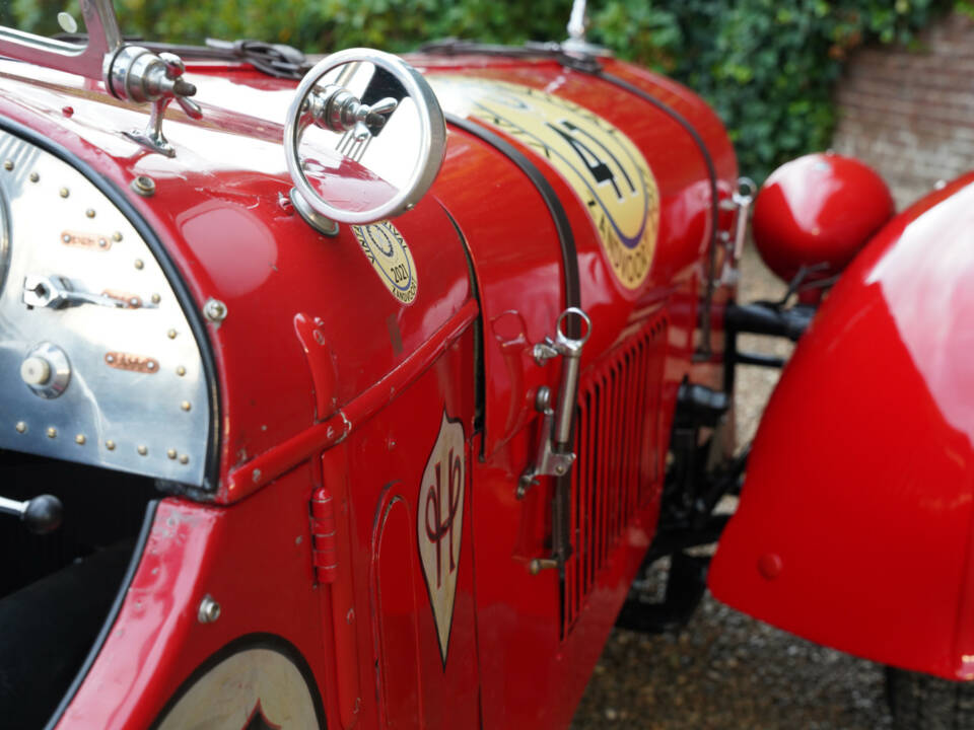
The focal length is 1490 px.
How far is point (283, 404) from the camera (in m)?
0.996
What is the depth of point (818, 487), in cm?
154.3
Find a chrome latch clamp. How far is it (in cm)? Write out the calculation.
Location: (562, 411)
Edge pixels: (522, 498), (574, 307)
Span in the image = sqrt((574 - 522)**2 + (498 - 307)**2) = 198 px
Actual span ~ 17.7 cm
Distance from the camera = focal length * actual span / span in the image = 1490 * 17.7 / 198 = 133.2 cm
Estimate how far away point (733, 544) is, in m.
1.600
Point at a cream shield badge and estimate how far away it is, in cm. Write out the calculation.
Location: (442, 523)
Edge pixels: (444, 410), (444, 667)
Span in the image = 667 - 410 = 257 px
Actual span ~ 20.4 cm
Distance from the camera = focal length * actual span / span in the image = 1490 * 20.4 / 257 = 118.3 cm
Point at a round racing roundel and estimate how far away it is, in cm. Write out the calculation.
Location: (575, 160)
Edge pixels: (435, 75), (654, 235)
Span in the image = sqrt((654 - 435)**2 + (235 - 75)**2) = 271 px
Actual span ~ 28.0 cm
Distance from the camera = focal length * actual span / span in the image = 1490 * 28.0 / 271 = 153.9 cm
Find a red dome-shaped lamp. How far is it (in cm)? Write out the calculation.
Location: (818, 214)
Edge pixels: (758, 251), (880, 177)
Span in the image = sqrt((880 - 758)**2 + (251 - 177)**2) = 143 px
Actual span ~ 18.5 cm
Distance from the camera = focal length * actual span / span in the image = 1490 * 18.5 / 143 = 192.8 cm
